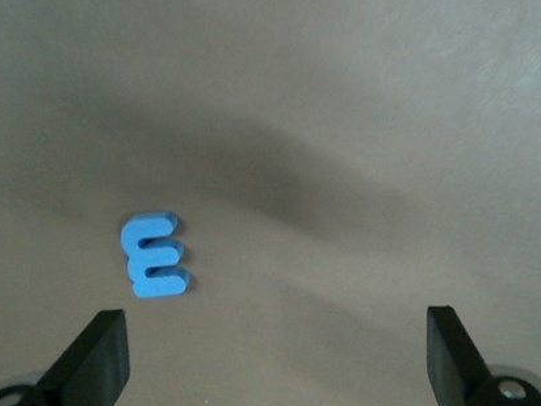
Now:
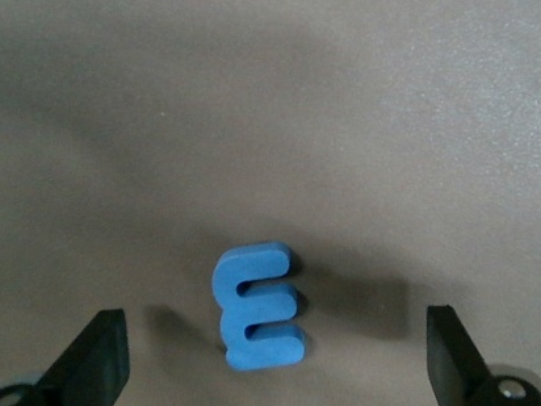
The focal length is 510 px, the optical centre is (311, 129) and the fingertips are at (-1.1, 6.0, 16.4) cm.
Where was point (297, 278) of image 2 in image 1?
[180, 235]
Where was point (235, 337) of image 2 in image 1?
[138, 275]
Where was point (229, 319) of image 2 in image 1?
[133, 264]
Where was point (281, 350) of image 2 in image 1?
[170, 285]
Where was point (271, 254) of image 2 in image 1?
[162, 221]
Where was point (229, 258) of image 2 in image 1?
[132, 222]
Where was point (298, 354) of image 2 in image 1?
[182, 287]
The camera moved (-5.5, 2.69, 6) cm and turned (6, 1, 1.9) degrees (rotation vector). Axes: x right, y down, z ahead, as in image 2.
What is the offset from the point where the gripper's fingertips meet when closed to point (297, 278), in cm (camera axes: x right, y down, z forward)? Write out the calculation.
Match in image 1: (180, 235)
Lens distortion: small
Corrected for the turn = (180, 235) rotated by (-6, -1, -1.9) degrees = (171, 297)
Parallax in x = 171 − 297 = -126 px
Pixels from centre = 171 − 311 = -140 px
Depth = (focal length × move right − pixels from centre × move ahead) ÷ parallax = (510 × (-5.5) − (-140) × 6) ÷ (-126) = (-2805 − (-840)) ÷ (-126) = -1965 ÷ (-126) = 15.6 cm
Right of the camera = (x − centre x) × depth ÷ focal length = (297 − 311) × 15.6 ÷ 510 = -0.4 cm
Down from the camera = (y − centre y) × depth ÷ focal length = (278 − 129) × 15.6 ÷ 510 = 4.6 cm
Offset = (right, down, depth) − fingertips = (-0.4, 4.6, 15.6) − (-1.1, 6.0, 16.4) = (0.7, -1.4, -0.8) cm
Would the fingertips close on that exact spot? maybe
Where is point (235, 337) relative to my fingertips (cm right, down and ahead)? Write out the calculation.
Match in image 1: (138, 275)
Lens distortion: small
Corrected for the turn = (138, 275) rotated by (-6, -1, -1.9) degrees = (127, 342)
Parallax in x = 127 − 235 = -108 px
Pixels from centre = 127 − 311 = -184 px
Depth = (focal length × move right − pixels from centre × move ahead) ÷ parallax = (510 × (-5.5) − (-184) × 6) ÷ (-108) = (-2805 − (-1104)) ÷ (-108) = -1701 ÷ (-108) = 15.8 cm
Right of the camera = (x − centre x) × depth ÷ focal length = (235 − 311) × 15.8 ÷ 510 = -2.4 cm
Down from the camera = (y − centre y) × depth ÷ focal length = (337 − 129) × 15.8 ÷ 510 = 6.4 cm
Offset = (right, down, depth) − fingertips = (-2.4, 6.4, 15.8) − (-1.1, 6.0, 16.4) = (-1.3, 0.4, -0.6) cm
Would the fingertips close on that exact spot? yes
